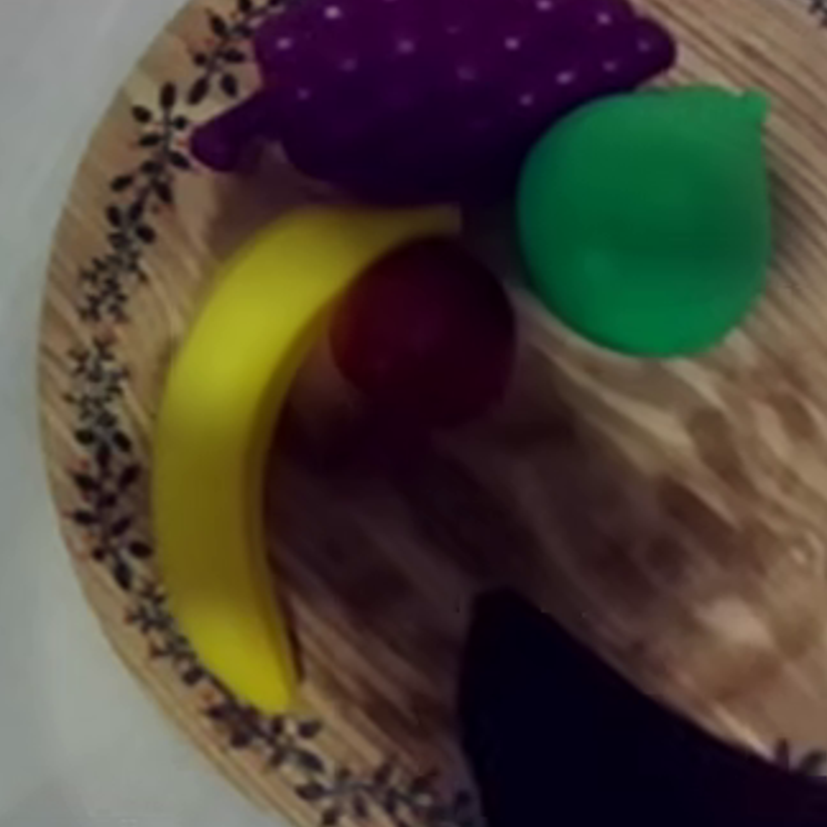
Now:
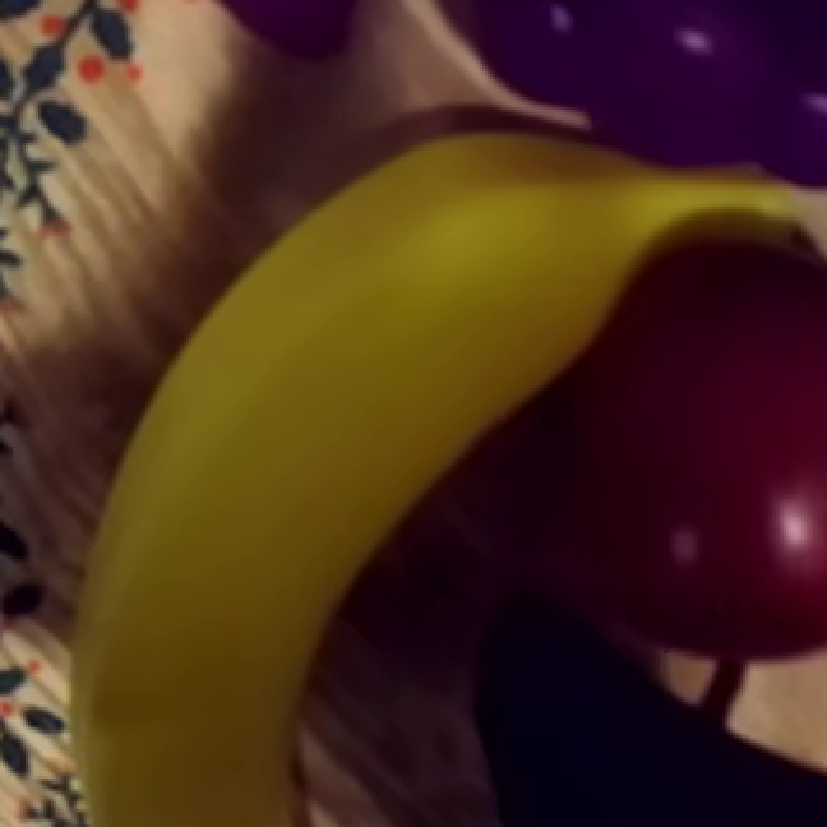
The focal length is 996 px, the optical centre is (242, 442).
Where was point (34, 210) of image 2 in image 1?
[134, 274]
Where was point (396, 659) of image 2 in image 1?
[325, 486]
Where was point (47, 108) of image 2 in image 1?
[138, 228]
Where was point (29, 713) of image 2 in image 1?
[132, 545]
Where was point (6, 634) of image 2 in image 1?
[120, 497]
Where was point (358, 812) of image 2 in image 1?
[318, 596]
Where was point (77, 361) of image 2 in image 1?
[155, 342]
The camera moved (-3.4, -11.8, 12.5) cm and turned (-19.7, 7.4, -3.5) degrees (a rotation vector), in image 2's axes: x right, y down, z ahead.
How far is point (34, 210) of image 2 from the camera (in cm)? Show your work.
Same point in image 1: (134, 274)
Lens distortion: too large to triangulate
Depth by eye ~ 13.1 cm
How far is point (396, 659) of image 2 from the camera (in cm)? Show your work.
Same point in image 1: (325, 486)
Lens distortion: small
Corrected for the turn = (325, 486) rotated by (19.7, -7.4, 3.5) degrees = (204, 136)
Parallax in y = 136 - 659 = -523 px
Pixels from centre = 136 - 442 = -306 px
Depth = (focal length * move down - pixels from centre * move ahead) / parallax = (996 * (-11.8) - (-306) * 12.5) / (-523) = (-11752.8 - (-3825)) / (-523) = -7927.8 / (-523) = 15.2 cm
